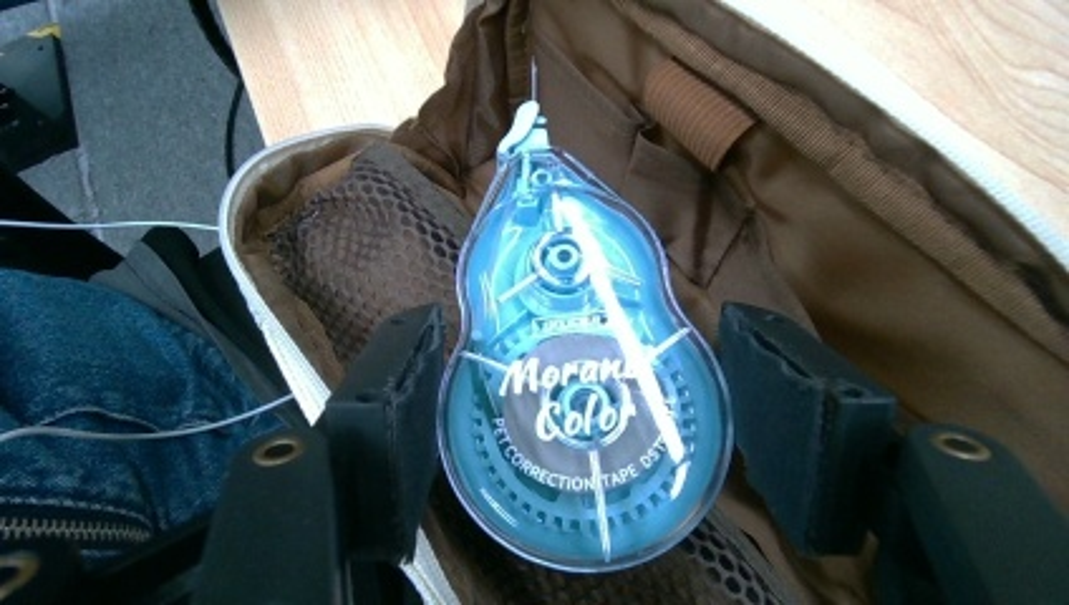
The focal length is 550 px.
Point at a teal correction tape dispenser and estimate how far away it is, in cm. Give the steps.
Position in the image: (583, 419)
Edges: (480, 212), (650, 558)
Span in pixels = sqrt((650 - 480)**2 + (558 - 212)**2) = 386 px
Physical span ~ 5.9 cm
Depth = focal length * physical span / span in pixels = 550 * 5.9 / 386 = 8.4 cm
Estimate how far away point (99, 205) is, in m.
0.939
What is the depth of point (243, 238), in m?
0.138
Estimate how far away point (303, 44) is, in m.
0.253
